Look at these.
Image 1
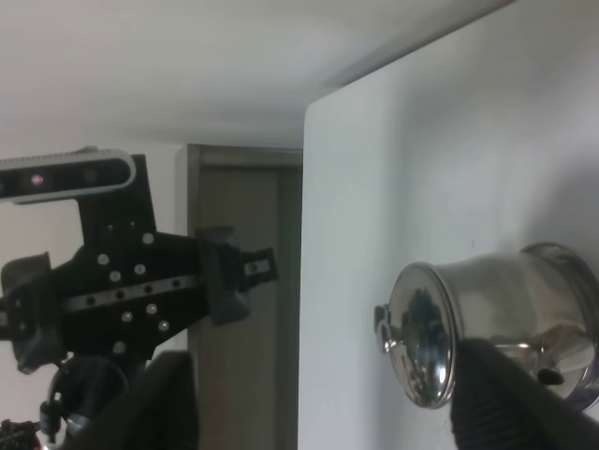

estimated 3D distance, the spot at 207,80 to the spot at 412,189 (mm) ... 269
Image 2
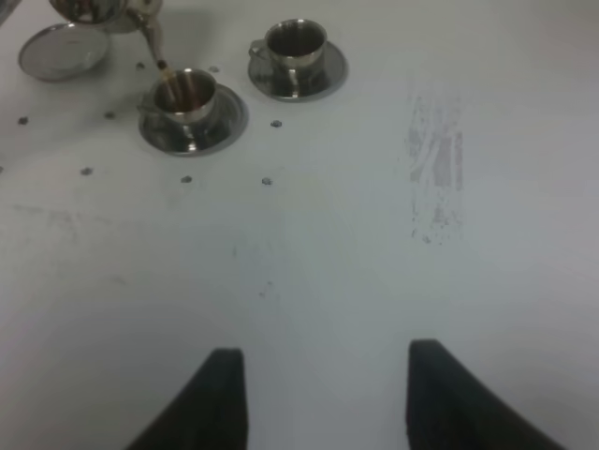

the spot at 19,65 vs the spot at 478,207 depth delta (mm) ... 150
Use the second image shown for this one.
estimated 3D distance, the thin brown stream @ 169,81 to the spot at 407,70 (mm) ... 231
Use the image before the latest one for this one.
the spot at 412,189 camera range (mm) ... 545
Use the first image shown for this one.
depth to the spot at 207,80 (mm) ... 641
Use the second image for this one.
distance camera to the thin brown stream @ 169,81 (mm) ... 510
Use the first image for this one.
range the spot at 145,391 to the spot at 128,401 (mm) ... 3
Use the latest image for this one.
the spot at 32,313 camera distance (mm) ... 419
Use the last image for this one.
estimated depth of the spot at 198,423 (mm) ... 86
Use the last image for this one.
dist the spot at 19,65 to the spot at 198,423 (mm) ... 621
